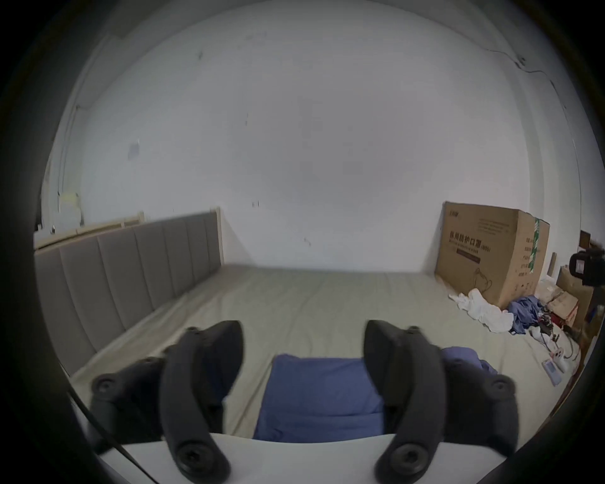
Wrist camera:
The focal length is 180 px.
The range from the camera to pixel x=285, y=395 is 308 mm.
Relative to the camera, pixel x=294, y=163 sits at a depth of 998 mm.
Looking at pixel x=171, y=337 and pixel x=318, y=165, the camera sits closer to pixel x=171, y=337.
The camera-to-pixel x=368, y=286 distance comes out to 870 mm.
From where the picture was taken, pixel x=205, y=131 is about 990 mm away.
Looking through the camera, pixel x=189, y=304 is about 631 mm away.
